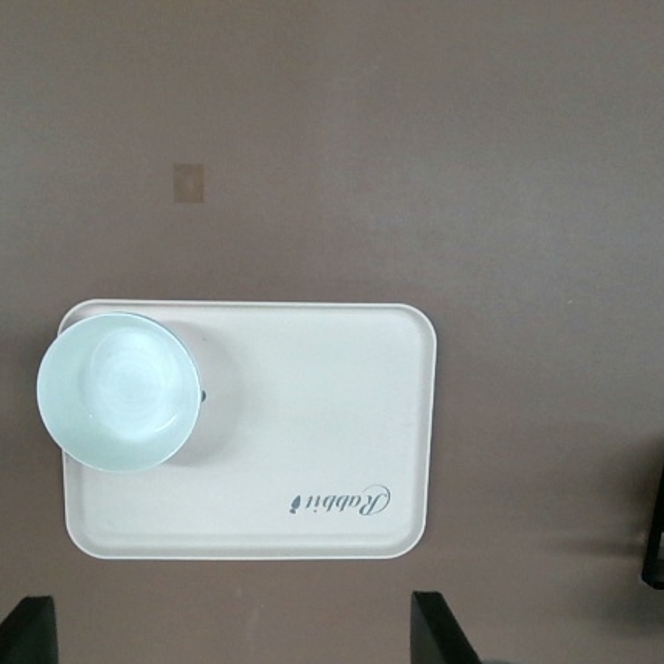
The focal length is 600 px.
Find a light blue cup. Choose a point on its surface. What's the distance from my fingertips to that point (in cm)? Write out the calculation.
Where the fingertips would meet: pixel (236, 604), depth ≈ 16.4 cm
Light blue cup: pixel (119, 393), depth ≈ 48.2 cm
Forward = object depth − fingertip depth = 48.2 − 16.4 = 31.8 cm
Right of the fingertips ≈ -11.3 cm
Down from the fingertips ≈ -5.0 cm
Distance = √(forward² + right² + down²) = √(31.8² + (-11.3)² + (-5.0)²) = 34.1 cm
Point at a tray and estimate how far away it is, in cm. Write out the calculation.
Pixel: (302, 465)
Edges: (248, 304), (248, 557)
Size in pixels = 557 − 304 = 253 px
Actual size ≈ 22.1 cm
Distance = focal length × actual size ÷ size in pixels = 600 × 22.1 ÷ 253 = 52.4 cm
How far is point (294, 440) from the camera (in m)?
0.508
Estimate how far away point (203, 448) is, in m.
0.506
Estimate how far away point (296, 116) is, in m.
0.462
